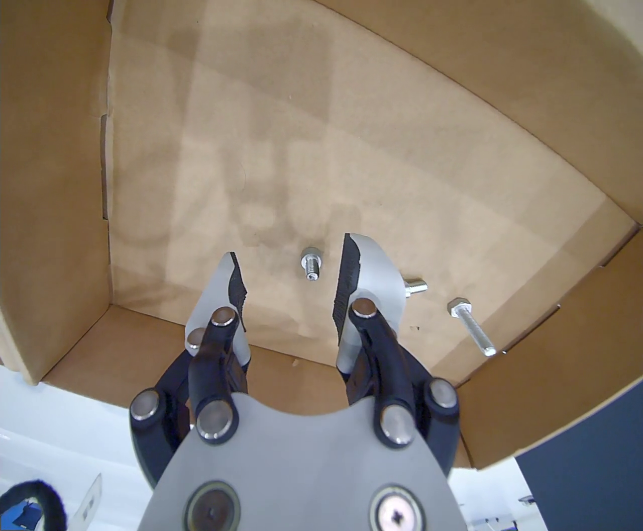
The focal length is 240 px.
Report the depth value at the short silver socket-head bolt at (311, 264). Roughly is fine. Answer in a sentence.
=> From where the picture was taken, the short silver socket-head bolt at (311, 264) is about 14 cm away.
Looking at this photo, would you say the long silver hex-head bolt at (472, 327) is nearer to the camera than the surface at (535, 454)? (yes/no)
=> Yes.
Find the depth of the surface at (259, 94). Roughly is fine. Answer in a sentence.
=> The surface at (259, 94) lies at roughly 10 cm from the camera.
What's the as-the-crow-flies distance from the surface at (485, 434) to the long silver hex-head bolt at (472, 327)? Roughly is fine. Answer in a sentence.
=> The surface at (485, 434) and the long silver hex-head bolt at (472, 327) sit about 11 cm from each other.
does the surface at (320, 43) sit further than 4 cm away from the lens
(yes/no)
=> Yes.
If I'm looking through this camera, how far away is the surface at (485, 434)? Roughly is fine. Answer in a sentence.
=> The surface at (485, 434) is at a depth of 18 cm.
